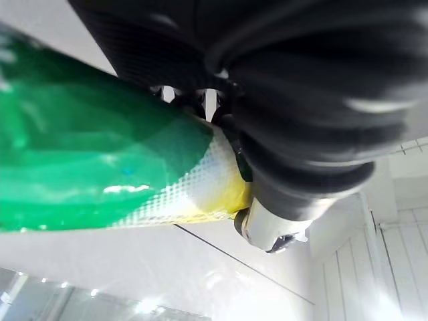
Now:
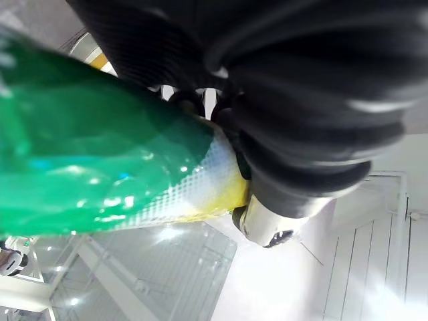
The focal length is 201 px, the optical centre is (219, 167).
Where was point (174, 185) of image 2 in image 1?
moved
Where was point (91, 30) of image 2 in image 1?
on the gripper
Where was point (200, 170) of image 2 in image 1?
moved
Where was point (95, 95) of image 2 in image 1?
on the gripper
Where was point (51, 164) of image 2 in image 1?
moved
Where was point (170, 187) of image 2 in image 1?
moved
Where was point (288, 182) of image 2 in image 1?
on the gripper
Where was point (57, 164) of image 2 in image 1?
moved
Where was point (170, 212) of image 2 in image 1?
on the gripper
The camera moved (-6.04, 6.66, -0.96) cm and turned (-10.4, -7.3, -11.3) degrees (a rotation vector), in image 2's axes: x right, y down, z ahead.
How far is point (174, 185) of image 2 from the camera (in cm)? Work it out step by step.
Same point in image 1: it moved, so can't triangulate
Estimated depth ~ 6.4 cm
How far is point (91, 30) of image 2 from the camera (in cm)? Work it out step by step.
Same point in image 1: it moves with the camera, so can't triangulate
Estimated depth ~ 6.8 cm
